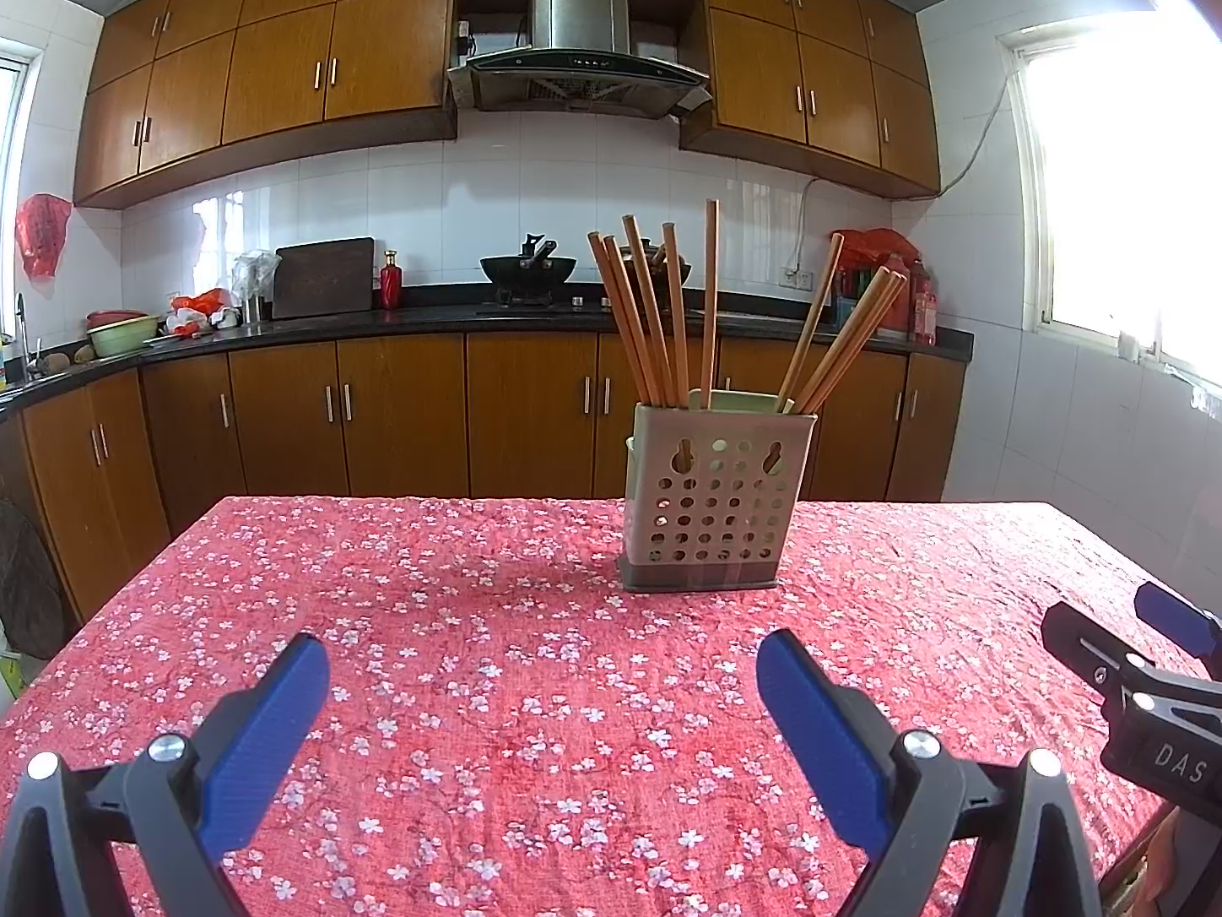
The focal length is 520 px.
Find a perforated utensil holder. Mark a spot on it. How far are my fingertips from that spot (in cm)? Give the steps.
Where the fingertips would meet: pixel (544, 630), depth ≈ 13.1 cm
Perforated utensil holder: pixel (713, 479), depth ≈ 35.2 cm
Forward = object depth − fingertip depth = 35.2 − 13.1 = 22.1 cm
Right of the fingertips ≈ 11.8 cm
Down from the fingertips ≈ -4.6 cm
Total distance = √(forward² + right² + down²) = √(22.1² + 11.8² + (-4.6)²) = 25.5 cm
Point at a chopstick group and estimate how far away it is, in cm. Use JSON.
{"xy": [662, 376], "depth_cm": 31.8}
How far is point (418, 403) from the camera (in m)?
1.473
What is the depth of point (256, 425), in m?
1.444
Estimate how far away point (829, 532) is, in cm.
48.1
